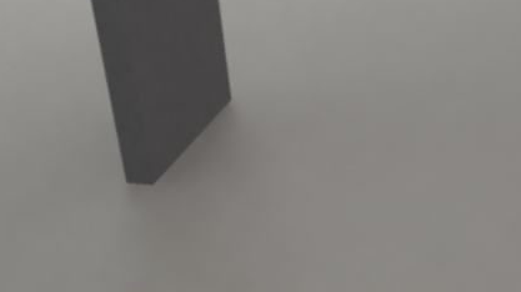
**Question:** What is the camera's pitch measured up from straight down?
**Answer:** 64°

